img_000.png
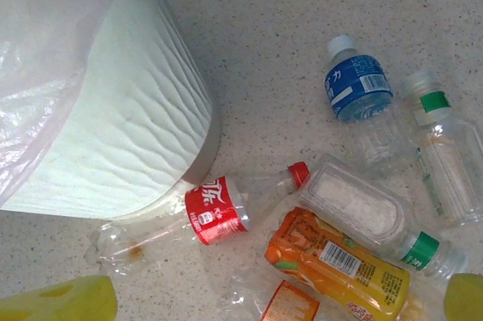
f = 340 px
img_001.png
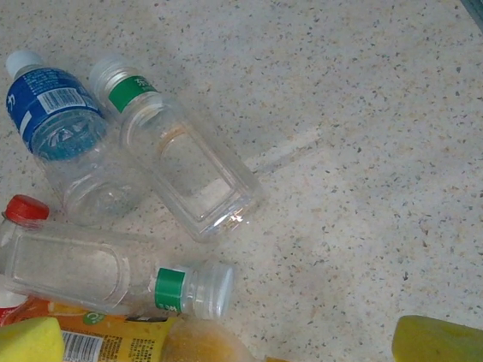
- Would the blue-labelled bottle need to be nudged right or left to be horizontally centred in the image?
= right
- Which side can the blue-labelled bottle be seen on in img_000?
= right
